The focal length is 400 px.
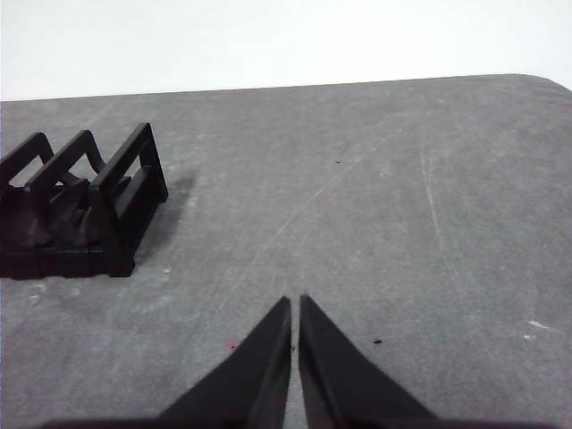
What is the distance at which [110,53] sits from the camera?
0.655 metres

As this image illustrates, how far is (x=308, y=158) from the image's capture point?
46.1cm

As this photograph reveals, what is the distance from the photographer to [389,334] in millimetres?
254

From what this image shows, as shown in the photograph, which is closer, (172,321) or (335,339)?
(335,339)

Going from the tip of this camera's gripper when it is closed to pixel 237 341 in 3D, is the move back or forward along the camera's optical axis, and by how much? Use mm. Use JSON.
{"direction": "forward", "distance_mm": 131}

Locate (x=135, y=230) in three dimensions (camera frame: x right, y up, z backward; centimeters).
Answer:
(-13.1, -1.4, -33.6)

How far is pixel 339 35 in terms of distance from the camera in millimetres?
648

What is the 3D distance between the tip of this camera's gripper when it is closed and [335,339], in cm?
3.1

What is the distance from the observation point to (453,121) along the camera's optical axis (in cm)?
53.4

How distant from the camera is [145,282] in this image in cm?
30.2

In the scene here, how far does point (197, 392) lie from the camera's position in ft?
0.242

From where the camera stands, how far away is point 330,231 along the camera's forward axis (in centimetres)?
34.5

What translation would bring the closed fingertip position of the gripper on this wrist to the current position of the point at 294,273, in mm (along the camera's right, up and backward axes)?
(0, -16, -181)

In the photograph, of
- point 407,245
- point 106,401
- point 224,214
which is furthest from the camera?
point 224,214

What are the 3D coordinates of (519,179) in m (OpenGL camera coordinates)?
(0.225, 0.034, -0.403)

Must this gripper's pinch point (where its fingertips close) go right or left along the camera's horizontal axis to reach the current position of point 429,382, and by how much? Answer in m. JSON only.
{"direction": "right", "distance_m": 0.075}

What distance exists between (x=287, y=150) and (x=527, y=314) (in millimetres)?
305

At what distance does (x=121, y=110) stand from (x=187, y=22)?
0.171m

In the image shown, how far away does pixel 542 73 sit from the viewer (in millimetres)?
688

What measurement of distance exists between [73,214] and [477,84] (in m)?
0.619

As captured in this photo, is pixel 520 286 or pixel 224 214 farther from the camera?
pixel 224 214

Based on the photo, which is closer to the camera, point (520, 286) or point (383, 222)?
point (520, 286)

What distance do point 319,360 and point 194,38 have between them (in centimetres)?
66.1

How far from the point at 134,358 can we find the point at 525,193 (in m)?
0.358

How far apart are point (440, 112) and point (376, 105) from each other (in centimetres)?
9.0

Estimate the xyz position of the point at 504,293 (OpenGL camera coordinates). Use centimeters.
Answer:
(14.5, -5.5, -27.9)

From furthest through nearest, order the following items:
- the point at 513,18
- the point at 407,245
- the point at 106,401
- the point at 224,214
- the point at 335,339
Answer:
the point at 513,18 → the point at 224,214 → the point at 407,245 → the point at 106,401 → the point at 335,339
